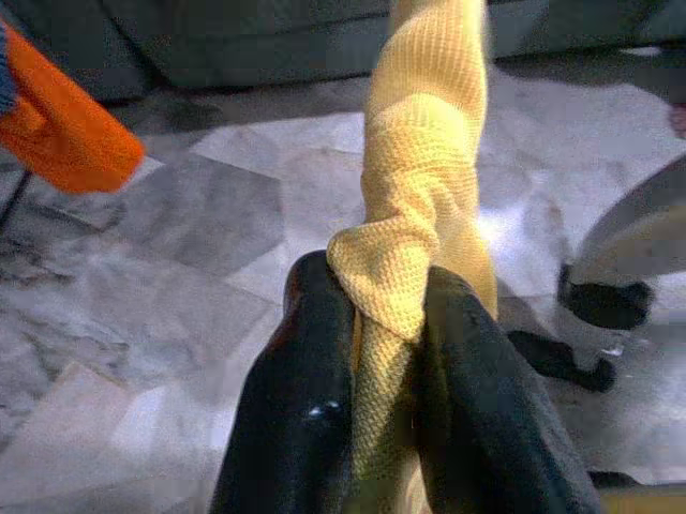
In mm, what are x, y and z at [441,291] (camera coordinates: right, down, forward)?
(16, 6, 74)

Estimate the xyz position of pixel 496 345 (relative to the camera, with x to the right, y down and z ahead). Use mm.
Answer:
(22, 13, 63)

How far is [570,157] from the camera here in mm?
956

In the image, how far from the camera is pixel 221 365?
2.832ft

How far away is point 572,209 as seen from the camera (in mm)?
903

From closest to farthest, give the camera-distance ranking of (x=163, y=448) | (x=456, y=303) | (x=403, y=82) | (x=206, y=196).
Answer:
(x=456, y=303) < (x=403, y=82) < (x=163, y=448) < (x=206, y=196)

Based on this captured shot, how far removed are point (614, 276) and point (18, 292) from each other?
1.22 meters

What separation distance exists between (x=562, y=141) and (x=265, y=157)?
698 millimetres

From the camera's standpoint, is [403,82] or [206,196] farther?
[206,196]

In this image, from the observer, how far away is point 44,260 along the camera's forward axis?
1.07m

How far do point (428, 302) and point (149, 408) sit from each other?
3.028ft

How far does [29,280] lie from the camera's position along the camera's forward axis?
3.439 ft

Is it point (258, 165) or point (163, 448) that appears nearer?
point (163, 448)

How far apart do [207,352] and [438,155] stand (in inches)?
34.48

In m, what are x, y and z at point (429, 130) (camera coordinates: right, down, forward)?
(0.017, -0.025, 0.087)

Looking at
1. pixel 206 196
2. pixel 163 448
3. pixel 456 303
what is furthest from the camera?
pixel 206 196

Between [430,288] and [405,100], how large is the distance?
0.148 ft

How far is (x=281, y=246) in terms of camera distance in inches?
37.78

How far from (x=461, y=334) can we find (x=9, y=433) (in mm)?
1140

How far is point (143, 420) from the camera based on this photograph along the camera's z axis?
2.767 feet

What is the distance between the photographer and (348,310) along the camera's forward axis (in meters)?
0.07

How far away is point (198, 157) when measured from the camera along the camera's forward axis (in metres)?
1.12

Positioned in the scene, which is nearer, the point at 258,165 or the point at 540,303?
the point at 540,303
